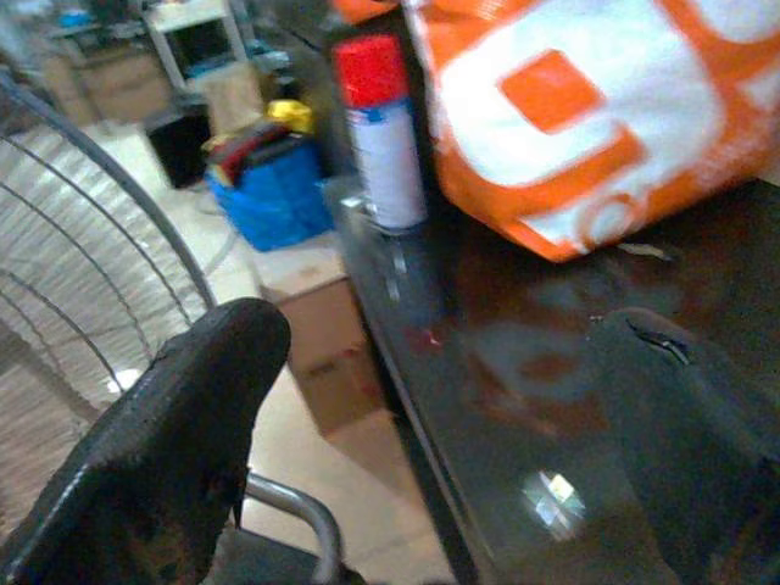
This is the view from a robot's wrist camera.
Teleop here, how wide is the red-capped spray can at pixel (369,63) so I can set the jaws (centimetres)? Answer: 6
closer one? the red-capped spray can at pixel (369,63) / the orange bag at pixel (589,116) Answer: orange bag
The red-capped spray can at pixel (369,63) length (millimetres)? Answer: 194
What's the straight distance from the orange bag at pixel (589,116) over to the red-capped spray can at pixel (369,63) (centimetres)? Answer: 20
